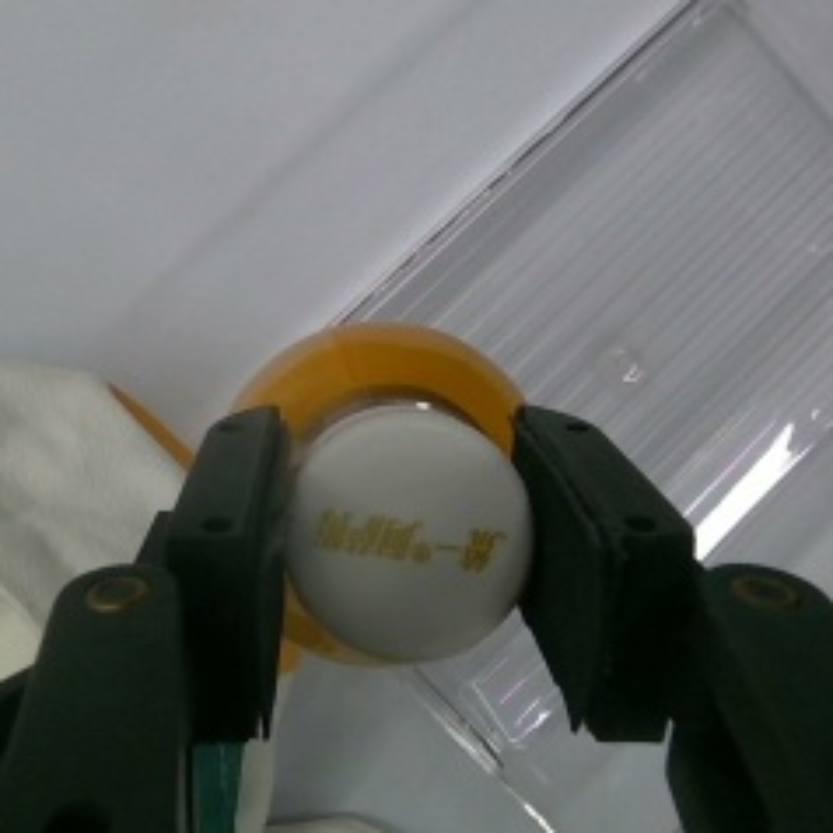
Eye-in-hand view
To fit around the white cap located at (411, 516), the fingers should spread 0.029 m.
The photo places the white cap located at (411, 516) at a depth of 0.091 m.
